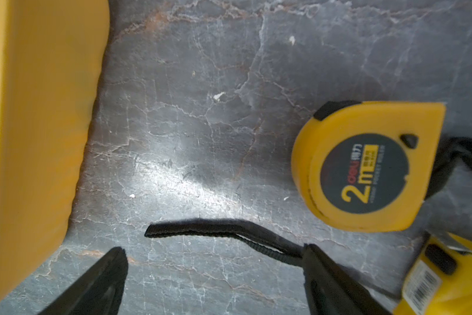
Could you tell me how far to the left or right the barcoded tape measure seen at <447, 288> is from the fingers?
right: 113 mm
